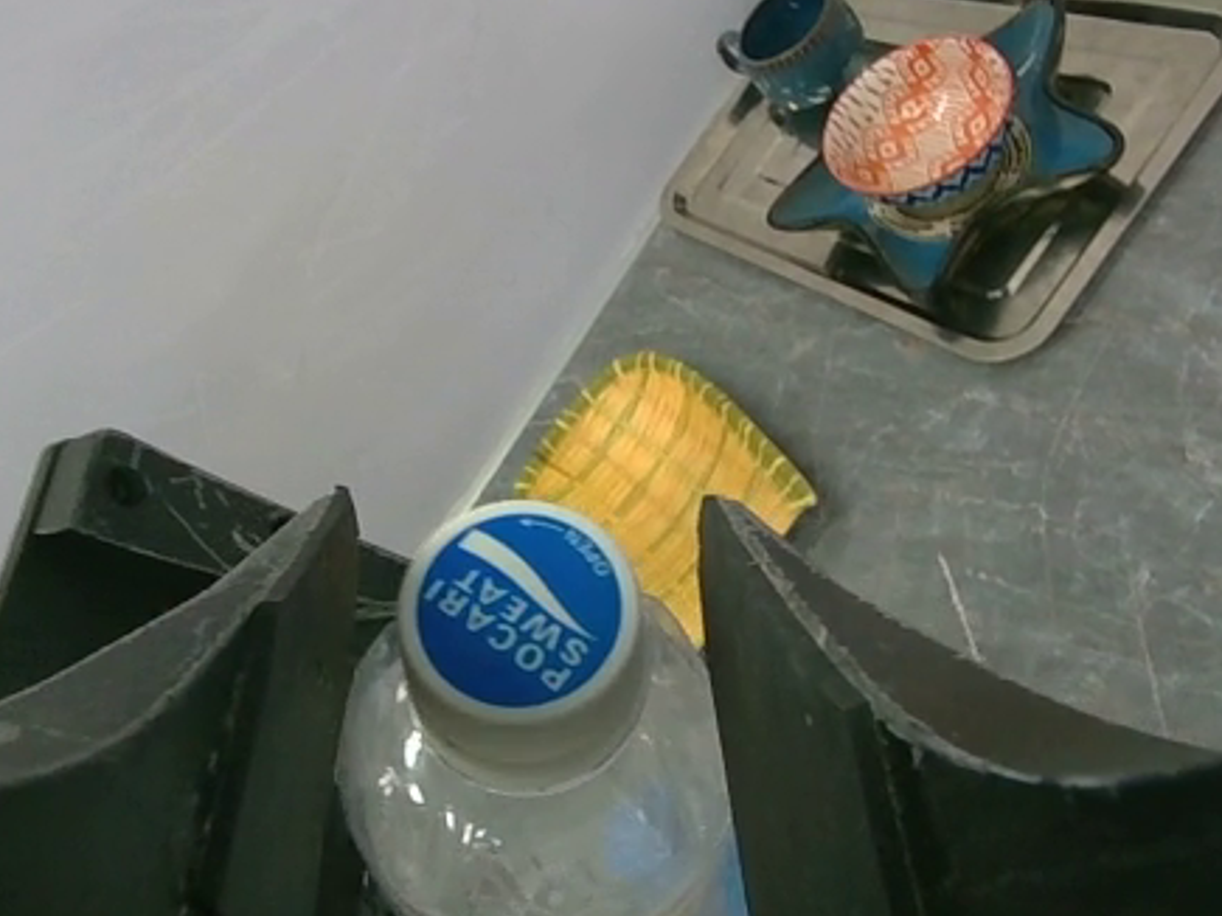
Is the cap's width bigger than 1 cm?
Options: Yes | No
Yes
the depth at the metal tray?
Options: 31.3 cm | 65.0 cm | 15.1 cm
65.0 cm
